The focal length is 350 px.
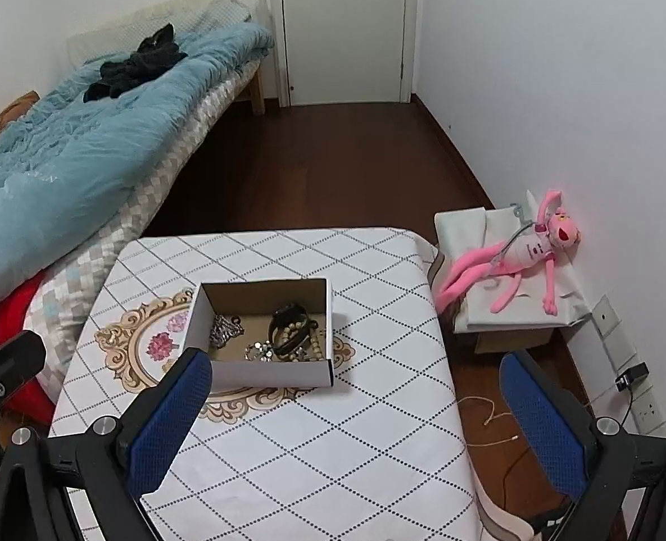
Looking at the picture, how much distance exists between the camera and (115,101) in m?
1.086

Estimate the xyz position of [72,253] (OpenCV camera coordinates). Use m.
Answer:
(-0.527, -0.025, 0.555)

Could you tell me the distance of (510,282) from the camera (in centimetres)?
83.6

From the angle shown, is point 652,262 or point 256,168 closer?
point 652,262

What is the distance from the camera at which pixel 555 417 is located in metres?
0.068

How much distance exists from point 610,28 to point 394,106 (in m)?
1.868

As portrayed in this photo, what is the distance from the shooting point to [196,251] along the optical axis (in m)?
0.588

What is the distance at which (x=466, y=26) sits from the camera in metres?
1.151

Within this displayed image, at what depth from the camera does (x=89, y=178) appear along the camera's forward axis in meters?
0.568

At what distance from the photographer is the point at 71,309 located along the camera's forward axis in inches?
19.65

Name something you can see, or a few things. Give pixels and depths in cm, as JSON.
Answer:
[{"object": "pink plush toy", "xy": [515, 258], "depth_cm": 81.3}]

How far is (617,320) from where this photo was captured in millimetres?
576

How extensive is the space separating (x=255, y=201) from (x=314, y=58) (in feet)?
4.046

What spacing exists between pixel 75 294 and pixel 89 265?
0.230ft

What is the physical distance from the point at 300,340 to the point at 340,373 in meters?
0.066

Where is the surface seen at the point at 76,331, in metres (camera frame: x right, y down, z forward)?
(-0.469, 0.117, 0.498)

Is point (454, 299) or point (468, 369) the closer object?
point (454, 299)

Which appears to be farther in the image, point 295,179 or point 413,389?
point 295,179
